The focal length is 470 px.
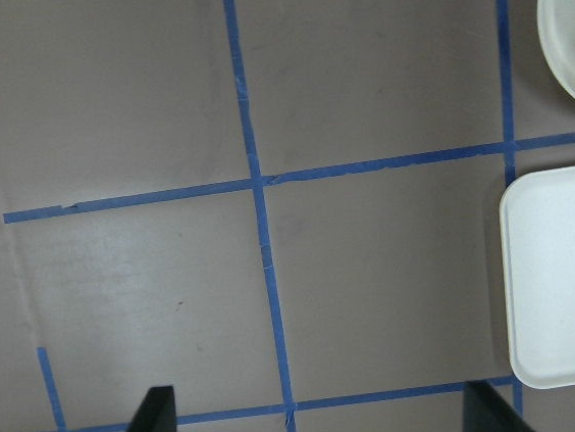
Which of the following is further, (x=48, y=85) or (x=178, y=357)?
(x=178, y=357)

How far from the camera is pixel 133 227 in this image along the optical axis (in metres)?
0.463

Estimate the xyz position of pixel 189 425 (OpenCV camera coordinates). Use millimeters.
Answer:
(-106, 226, 506)

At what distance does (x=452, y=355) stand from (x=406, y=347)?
48 mm

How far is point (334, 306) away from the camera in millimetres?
479

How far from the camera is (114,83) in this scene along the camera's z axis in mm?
436

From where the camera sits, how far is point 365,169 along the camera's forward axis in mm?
451

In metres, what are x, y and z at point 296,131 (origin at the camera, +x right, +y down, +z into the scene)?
(0.008, -0.079, 0.444)

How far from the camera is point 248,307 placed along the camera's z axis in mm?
479

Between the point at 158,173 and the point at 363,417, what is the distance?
331 mm

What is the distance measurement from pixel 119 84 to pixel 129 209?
117 millimetres

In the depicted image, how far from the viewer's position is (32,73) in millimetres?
435

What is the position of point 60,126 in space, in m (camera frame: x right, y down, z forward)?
(-0.213, -0.084, 0.444)

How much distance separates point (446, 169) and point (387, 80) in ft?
0.327

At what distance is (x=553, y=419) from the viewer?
502 millimetres

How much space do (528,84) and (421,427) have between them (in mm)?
361

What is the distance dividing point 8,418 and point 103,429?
104mm

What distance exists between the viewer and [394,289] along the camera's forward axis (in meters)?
0.475

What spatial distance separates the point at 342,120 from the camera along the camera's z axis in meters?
0.442

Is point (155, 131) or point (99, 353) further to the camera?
point (99, 353)
